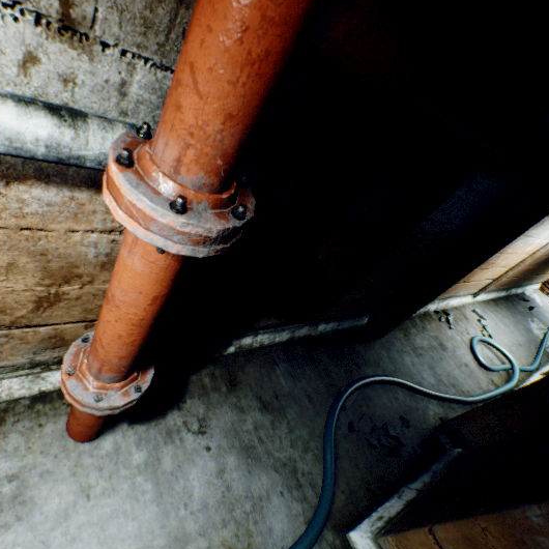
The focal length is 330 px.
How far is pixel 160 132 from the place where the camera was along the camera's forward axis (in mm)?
756

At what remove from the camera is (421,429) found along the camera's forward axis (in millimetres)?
3457

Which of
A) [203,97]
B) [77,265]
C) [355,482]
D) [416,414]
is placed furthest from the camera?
[416,414]

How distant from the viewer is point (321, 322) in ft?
11.5

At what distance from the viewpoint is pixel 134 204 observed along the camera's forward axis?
2.46ft

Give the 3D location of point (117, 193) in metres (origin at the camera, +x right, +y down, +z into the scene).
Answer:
(-0.37, -0.19, 0.77)

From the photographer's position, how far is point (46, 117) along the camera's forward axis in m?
0.79

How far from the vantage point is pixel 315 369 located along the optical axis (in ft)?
10.6

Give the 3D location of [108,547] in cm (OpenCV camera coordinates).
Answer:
(-86, 141, 161)

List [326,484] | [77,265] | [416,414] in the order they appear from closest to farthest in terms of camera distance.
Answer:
[77,265] < [326,484] < [416,414]

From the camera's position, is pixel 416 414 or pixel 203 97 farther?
pixel 416 414

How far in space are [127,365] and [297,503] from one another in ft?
5.70

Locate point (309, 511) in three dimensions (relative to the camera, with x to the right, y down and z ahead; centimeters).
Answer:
(24, 167, 228)

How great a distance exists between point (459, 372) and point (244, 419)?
11.5 feet

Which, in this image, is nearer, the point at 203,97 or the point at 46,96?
the point at 203,97

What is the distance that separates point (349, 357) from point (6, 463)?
2.99 metres

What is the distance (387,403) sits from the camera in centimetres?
346

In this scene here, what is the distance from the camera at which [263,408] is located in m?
2.64

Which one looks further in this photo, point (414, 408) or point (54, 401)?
point (414, 408)

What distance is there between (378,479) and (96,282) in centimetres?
271

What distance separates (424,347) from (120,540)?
4108 mm

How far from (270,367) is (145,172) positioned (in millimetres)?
2457

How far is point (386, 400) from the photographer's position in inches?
137
